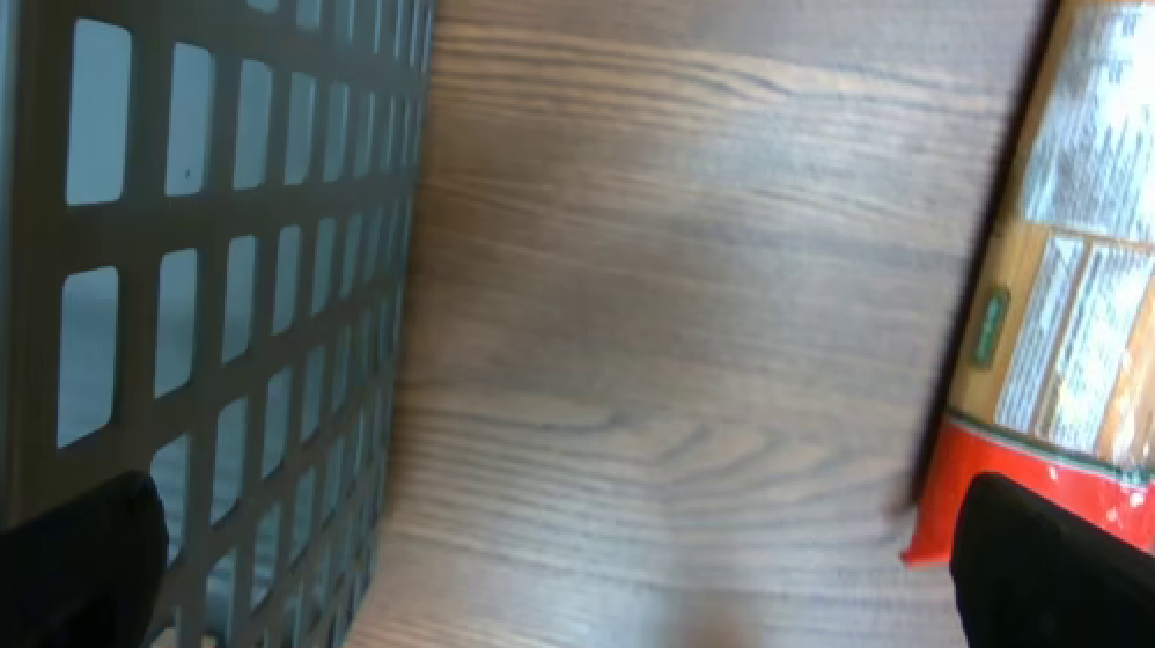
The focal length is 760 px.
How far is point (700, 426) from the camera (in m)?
0.337
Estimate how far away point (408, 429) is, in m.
0.360
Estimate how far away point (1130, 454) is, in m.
0.269
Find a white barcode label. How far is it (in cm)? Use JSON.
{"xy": [1126, 98], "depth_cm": 26.3}
